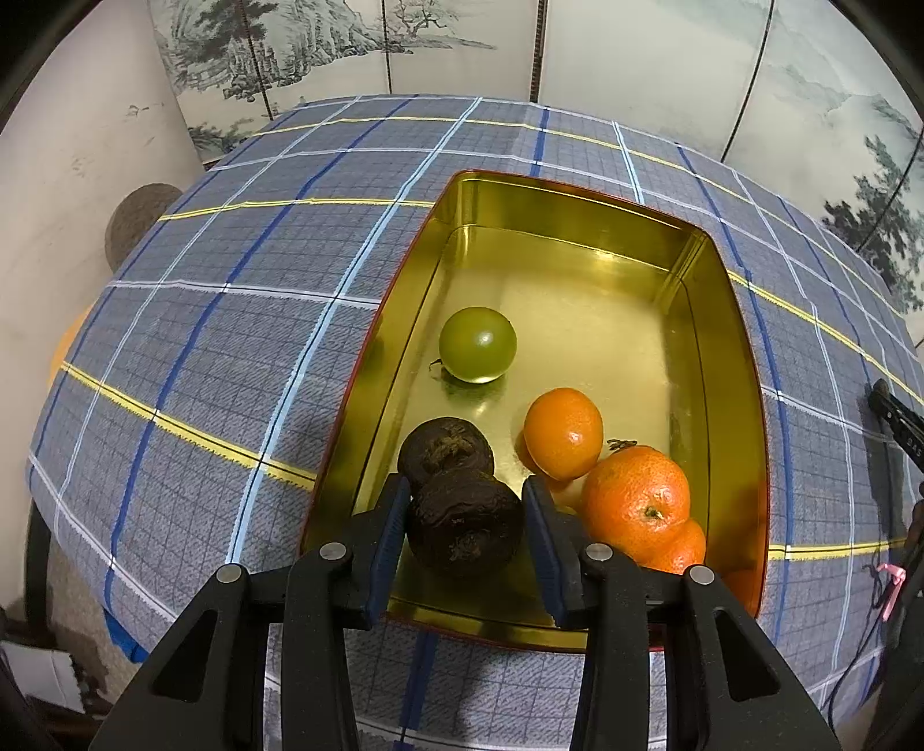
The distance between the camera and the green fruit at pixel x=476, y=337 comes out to 155 mm.
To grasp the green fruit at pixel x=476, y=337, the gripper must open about 35 mm.
